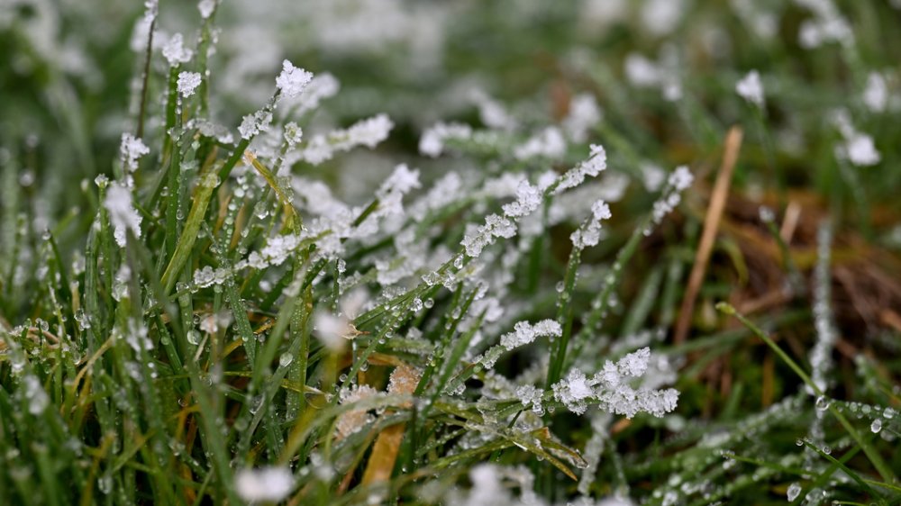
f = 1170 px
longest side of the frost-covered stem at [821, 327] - 5 centimetres
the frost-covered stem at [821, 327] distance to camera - 24 centimetres
